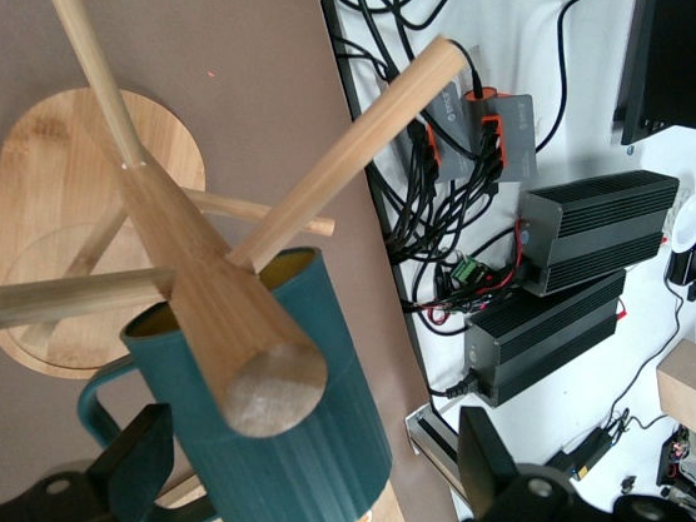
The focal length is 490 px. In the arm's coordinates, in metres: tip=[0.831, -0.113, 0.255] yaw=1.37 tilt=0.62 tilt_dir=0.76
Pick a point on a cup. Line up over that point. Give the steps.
Cup: pixel (293, 488)
Where the gripper would land: (315, 434)
Gap right in the image ≈ -0.010 m
Gap up in the image ≈ -0.017 m
Image right, in the arm's axes = (cos(yaw), sin(yaw)) = (cos(1.37), sin(1.37)) = (0.199, 0.980)
Image up, in the arm's axes = (-sin(yaw), cos(yaw)) = (-0.980, 0.199)
Move = gap right × image right + gap up × image up = -0.010 × (0.199, 0.980) + (-0.017) × (-0.980, 0.199) = (0.015, -0.013) m
New position = tip + move = (0.831, -0.113) + (0.015, -0.013) = (0.846, -0.126) m
Length of the move = √(0.015² + (-0.013)²) = 0.01985 m
Already lined up (within 0.02 m)? 0.01985 < 0.02, so yes
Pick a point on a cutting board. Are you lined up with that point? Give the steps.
Cutting board: pixel (54, 188)
Where the gripper would land: (315, 434)
Gap right in the image ≈ -0.060 m
Gap up in the image ≈ 0.036 m
Image right, in the arm's axes = (cos(yaw), sin(yaw)) = (cos(1.37), sin(1.37)) = (0.199, 0.980)
Image up, in the arm's axes = (-sin(yaw), cos(yaw)) = (-0.980, 0.199)
Move = gap right × image right + gap up × image up = -0.060 × (0.199, 0.980) + 0.036 × (-0.980, 0.199) = (-0.047, -0.052) m
New position = tip + move = (0.831, -0.113) + (-0.047, -0.052) = (0.784, -0.165) m
Length of the move = √((-0.047)² + (-0.052)²) = 0.070 m
Lined up (within 0.02 m)? 0.070 ≥ 0.02, so no
